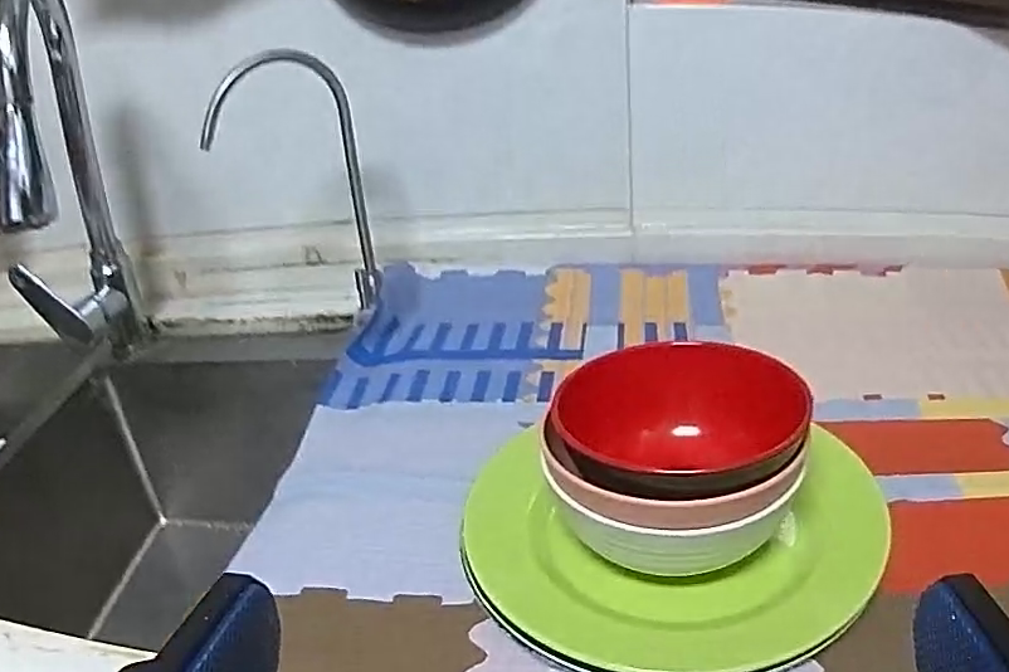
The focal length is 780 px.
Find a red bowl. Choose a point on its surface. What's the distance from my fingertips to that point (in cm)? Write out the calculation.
Where the fingertips would meet: pixel (595, 561), depth ≈ 13.1 cm
Red bowl: pixel (678, 415), depth ≈ 39.4 cm
Forward = object depth − fingertip depth = 39.4 − 13.1 = 26.3 cm
Right of the fingertips ≈ 4.2 cm
Down from the fingertips ≈ -0.6 cm
Straight-line distance = √(forward² + right² + down²) = √(26.3² + 4.2² + (-0.6)²) = 26.6 cm
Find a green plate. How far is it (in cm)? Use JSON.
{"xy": [783, 603], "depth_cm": 33.5}
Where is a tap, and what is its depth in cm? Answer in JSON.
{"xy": [112, 313], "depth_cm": 60.6}
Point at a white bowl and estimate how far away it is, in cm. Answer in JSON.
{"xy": [657, 551], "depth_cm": 32.2}
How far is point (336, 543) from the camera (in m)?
0.401
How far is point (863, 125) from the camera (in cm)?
62.9
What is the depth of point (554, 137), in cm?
64.6
